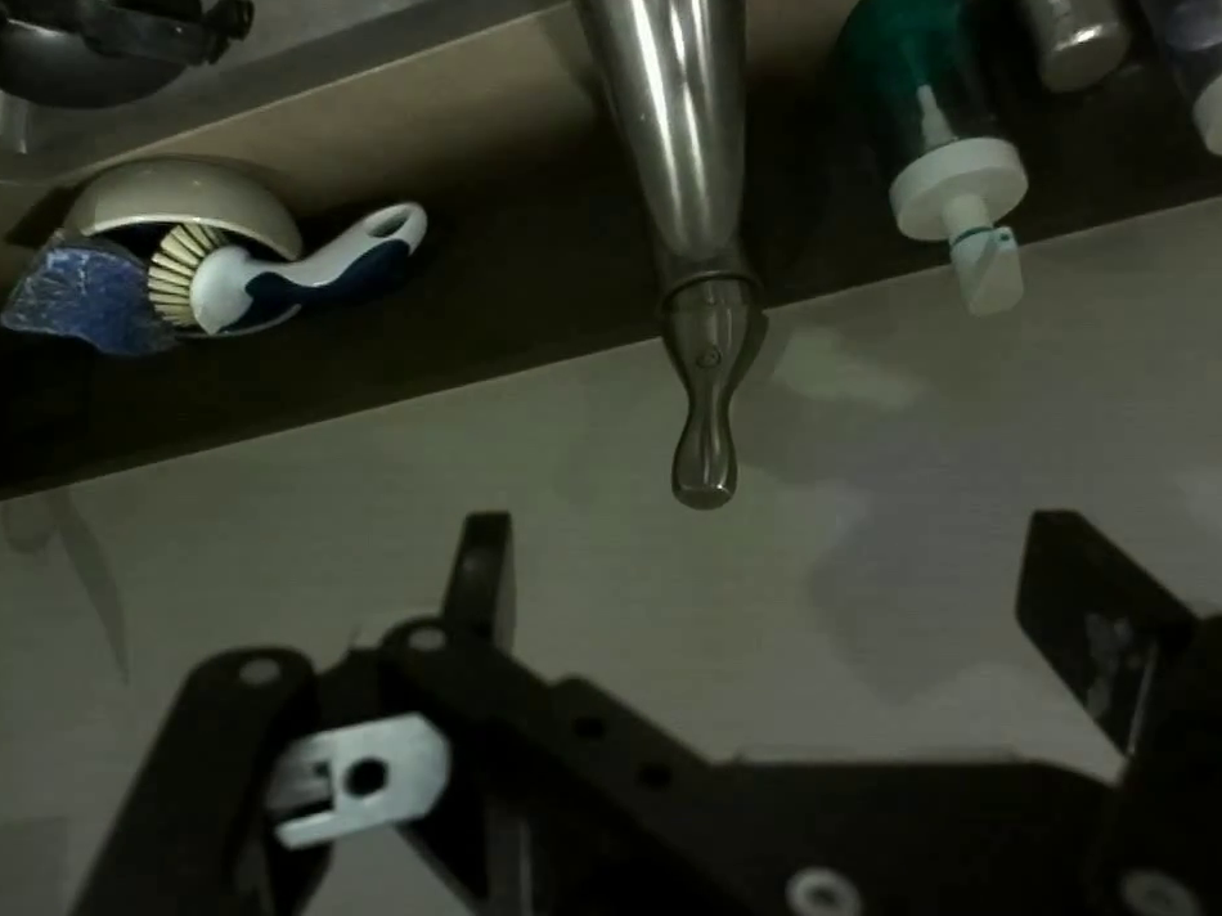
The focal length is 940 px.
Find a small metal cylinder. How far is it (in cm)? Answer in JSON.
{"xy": [1083, 52], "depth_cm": 42.9}
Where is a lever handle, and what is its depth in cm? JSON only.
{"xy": [711, 315], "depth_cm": 41.6}
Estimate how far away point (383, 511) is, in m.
0.569
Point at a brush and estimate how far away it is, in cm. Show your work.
Location: (225, 293)
Endpoints: (148, 284), (407, 260)
Span in pixels = √((407 - 148)² + (284 - 260)²) = 260 px
Physical span ≈ 14.0 cm
Depth = focal length · physical span / span in pixels = 940 · 14.0 / 260 = 50.6 cm
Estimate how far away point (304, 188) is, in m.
0.543
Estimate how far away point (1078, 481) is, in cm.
47.2
